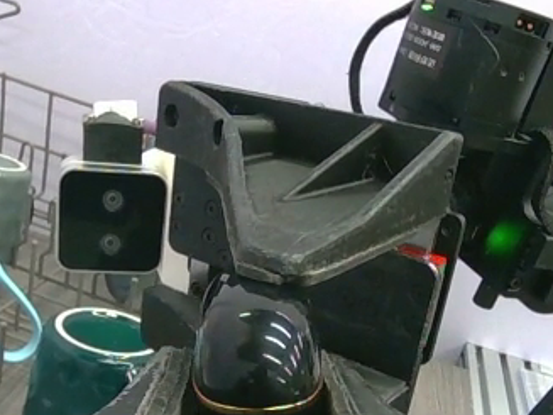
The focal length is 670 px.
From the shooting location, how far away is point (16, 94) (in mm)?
798

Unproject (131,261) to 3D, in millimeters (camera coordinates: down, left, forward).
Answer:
(22, 58, 264)

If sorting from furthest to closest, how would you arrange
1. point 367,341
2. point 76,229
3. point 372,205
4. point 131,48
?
point 131,48
point 76,229
point 367,341
point 372,205

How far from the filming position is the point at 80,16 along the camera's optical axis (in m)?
0.767

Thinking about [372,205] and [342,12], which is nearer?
[372,205]

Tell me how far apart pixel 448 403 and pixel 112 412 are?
2.034 ft

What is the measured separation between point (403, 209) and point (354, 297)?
0.051 metres

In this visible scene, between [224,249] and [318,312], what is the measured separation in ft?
0.133

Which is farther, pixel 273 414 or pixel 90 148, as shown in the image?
pixel 90 148

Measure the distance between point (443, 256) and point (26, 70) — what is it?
70.4 cm

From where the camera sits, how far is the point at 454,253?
208mm

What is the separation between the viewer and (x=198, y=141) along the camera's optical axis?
0.669 ft

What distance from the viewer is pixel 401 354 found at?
19.6cm

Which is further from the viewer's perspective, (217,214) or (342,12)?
(342,12)

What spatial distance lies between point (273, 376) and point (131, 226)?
16.3 centimetres

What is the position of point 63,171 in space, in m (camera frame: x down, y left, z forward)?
(-0.013, 0.080, 0.251)

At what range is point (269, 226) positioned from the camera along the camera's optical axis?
134 millimetres

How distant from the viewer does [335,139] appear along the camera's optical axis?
0.199m

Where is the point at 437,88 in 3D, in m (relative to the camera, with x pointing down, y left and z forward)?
(-0.043, -0.060, 0.253)

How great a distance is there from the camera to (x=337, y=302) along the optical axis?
0.669ft

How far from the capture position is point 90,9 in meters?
0.762

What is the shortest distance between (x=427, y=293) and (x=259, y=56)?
0.577 metres

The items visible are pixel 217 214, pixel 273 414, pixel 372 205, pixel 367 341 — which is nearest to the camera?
pixel 273 414
